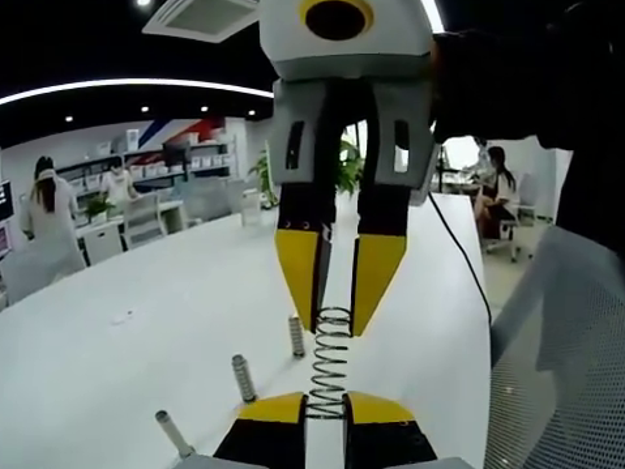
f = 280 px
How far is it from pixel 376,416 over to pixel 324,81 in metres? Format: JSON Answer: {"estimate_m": 0.151}
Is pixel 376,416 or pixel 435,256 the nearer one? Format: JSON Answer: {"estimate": "pixel 376,416"}
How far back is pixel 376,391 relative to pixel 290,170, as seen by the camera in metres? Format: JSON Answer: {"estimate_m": 0.114}
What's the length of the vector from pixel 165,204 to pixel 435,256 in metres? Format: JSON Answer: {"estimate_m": 3.113}
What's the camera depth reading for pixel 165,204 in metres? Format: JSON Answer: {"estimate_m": 2.926}
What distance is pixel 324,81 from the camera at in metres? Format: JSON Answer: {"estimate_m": 0.129}
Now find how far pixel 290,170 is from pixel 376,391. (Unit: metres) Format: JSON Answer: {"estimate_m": 0.232}
